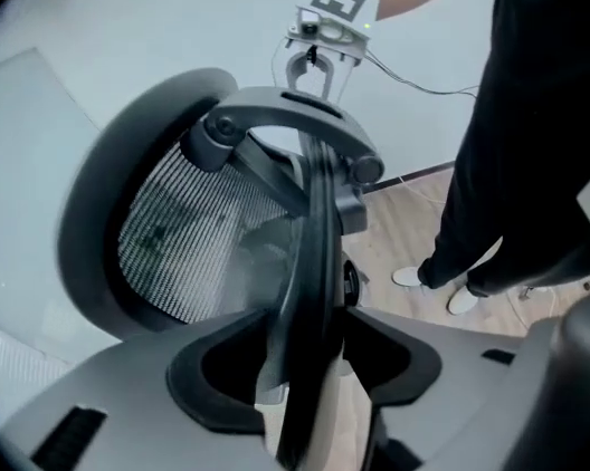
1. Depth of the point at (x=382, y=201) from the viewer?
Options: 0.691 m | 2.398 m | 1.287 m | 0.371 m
1.287 m
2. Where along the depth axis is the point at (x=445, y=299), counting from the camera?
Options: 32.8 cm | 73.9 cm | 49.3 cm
73.9 cm
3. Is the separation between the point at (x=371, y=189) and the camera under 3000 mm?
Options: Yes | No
Yes
